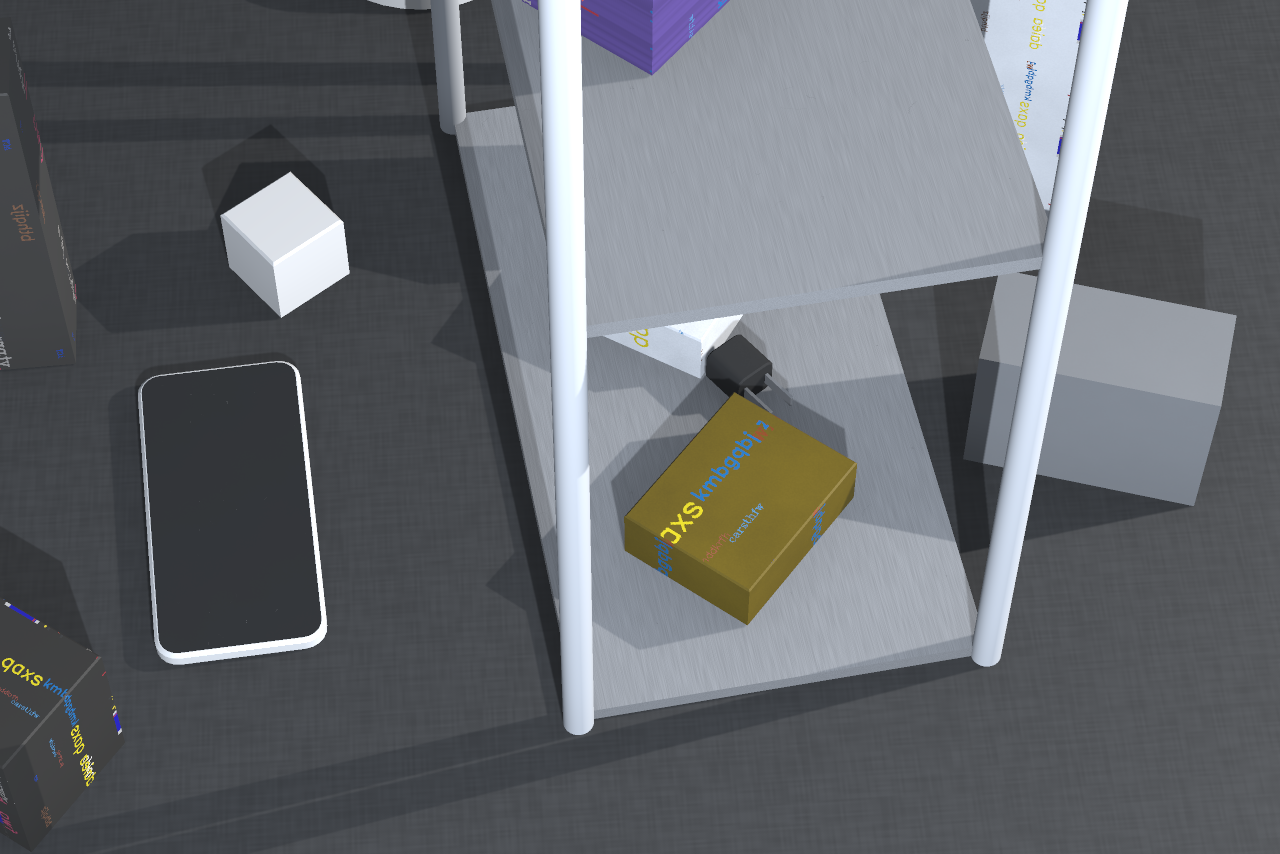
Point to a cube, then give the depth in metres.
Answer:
[285,244], 1.388 metres

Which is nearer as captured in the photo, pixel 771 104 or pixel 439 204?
pixel 771 104

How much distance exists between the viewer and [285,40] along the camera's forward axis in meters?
1.519

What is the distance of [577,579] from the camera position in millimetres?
1183

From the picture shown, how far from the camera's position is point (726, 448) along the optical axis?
1327 mm

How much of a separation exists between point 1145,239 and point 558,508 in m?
0.424

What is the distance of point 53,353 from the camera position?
4.557 feet

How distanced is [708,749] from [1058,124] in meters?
0.339

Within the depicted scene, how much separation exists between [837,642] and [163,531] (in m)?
0.304

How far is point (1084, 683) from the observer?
1299 millimetres

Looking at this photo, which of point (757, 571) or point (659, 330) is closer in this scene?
point (757, 571)

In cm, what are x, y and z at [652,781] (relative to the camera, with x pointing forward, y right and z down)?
(127.0, 0.5, 15.1)

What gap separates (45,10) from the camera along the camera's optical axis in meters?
1.530

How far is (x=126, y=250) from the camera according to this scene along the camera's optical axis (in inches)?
56.62

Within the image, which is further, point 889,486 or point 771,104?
point 889,486

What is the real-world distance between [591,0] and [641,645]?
1.024 feet

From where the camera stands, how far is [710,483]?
131.6 cm

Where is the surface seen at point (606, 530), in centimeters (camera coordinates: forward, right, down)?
(133.6, -1.5, 4.6)

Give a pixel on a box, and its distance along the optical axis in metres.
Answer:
(740,507), 1.309 metres
